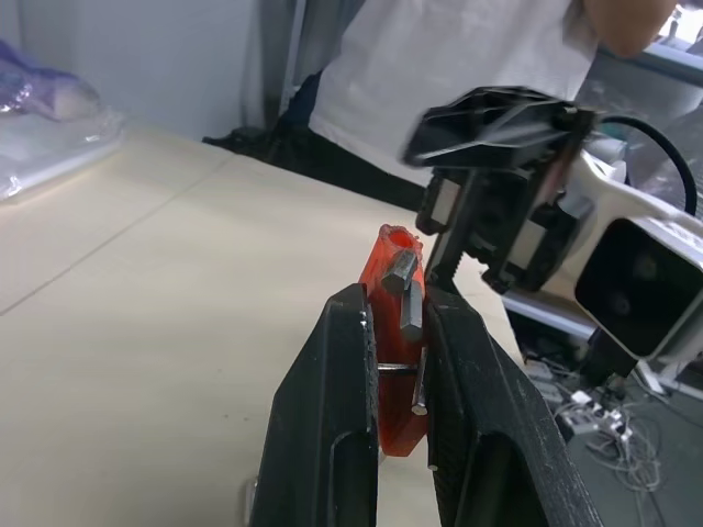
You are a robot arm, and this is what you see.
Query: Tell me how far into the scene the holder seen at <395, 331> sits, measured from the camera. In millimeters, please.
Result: approximately 86 millimeters
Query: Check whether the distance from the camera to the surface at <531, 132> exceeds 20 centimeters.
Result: no
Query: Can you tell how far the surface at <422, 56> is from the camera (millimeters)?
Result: approximately 634 millimeters
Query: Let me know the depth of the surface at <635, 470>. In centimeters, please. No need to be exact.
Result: approximately 121 centimeters
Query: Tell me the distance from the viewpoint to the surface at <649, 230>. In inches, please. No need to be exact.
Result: approximately 6 inches
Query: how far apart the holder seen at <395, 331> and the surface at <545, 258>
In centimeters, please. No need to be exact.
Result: approximately 11 centimeters
